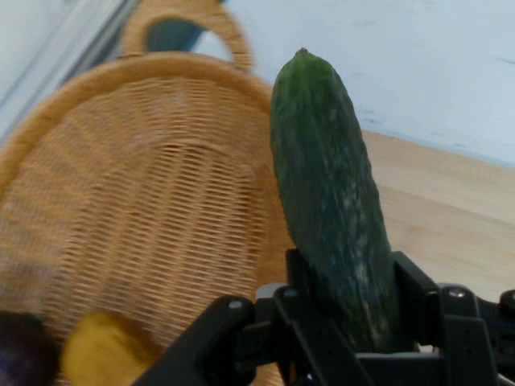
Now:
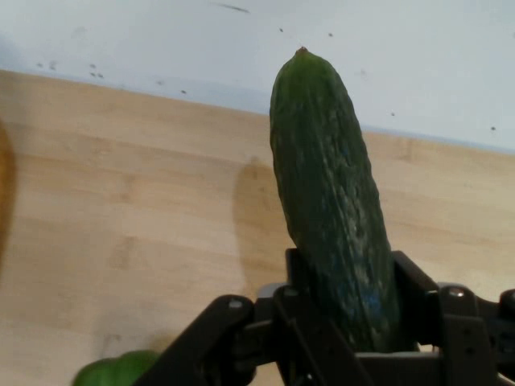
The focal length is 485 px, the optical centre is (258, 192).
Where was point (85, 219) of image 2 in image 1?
hidden
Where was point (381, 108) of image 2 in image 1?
out of view
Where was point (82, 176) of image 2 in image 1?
hidden
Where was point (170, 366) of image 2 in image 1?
on the gripper
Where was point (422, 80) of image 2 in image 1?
out of view
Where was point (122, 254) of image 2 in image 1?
hidden
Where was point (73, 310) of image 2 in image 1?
hidden
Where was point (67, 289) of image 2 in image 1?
hidden
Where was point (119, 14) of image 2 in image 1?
[402, 61]
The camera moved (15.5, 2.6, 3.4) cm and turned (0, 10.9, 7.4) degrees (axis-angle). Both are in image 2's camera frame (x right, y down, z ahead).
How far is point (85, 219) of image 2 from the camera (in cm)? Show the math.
Same point in image 1: hidden, so can't triangulate
Depth ≈ 36.8 cm
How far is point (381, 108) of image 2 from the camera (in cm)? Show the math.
Same point in image 1: out of view, so can't triangulate
Depth ≈ 40.4 cm
